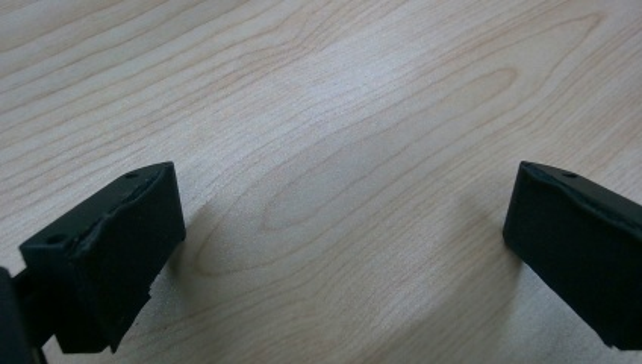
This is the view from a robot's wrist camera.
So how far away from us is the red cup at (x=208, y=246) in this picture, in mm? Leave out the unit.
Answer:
red cup not found
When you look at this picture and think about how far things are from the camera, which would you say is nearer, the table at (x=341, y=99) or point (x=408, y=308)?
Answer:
point (x=408, y=308)
